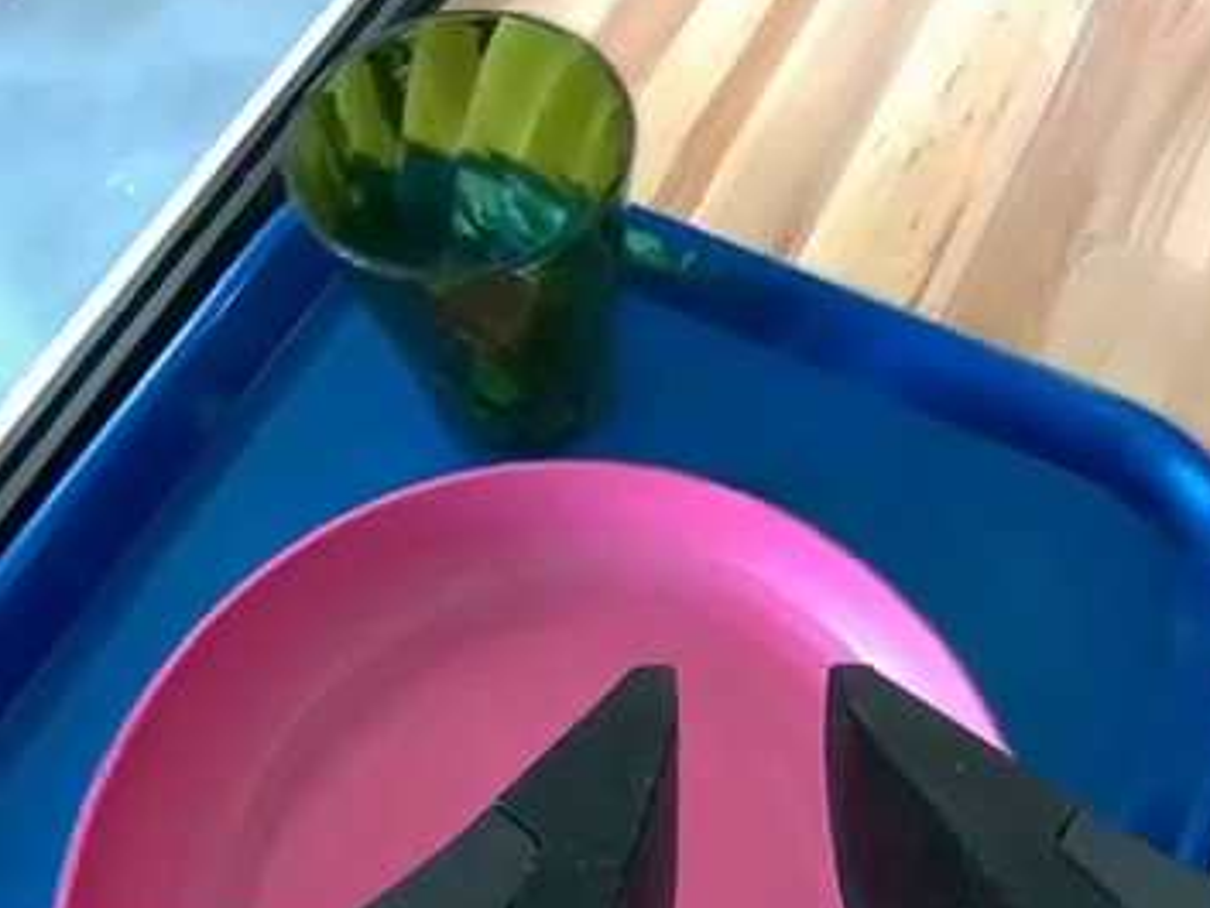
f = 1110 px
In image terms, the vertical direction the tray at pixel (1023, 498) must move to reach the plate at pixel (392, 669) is down.
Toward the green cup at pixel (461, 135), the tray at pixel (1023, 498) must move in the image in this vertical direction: up.
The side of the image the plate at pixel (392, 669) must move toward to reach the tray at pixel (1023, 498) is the right.
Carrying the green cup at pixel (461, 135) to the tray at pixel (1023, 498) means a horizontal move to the right in the frame.
